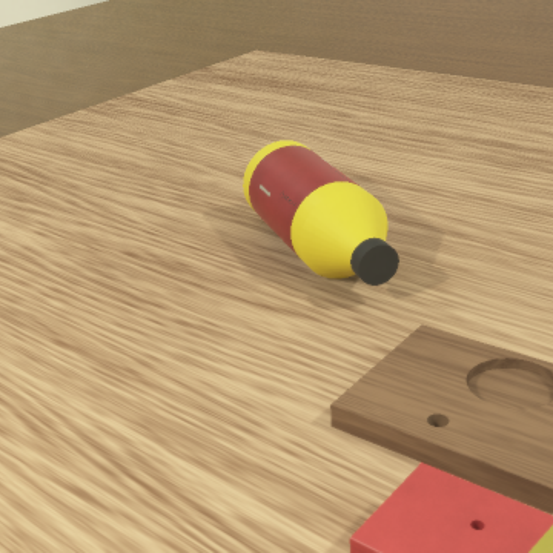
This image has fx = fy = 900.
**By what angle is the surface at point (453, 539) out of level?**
About 0 degrees

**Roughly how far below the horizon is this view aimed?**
About 27 degrees

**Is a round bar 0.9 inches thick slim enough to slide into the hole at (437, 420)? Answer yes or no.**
No

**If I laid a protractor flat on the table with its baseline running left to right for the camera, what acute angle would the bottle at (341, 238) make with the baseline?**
About 69 degrees

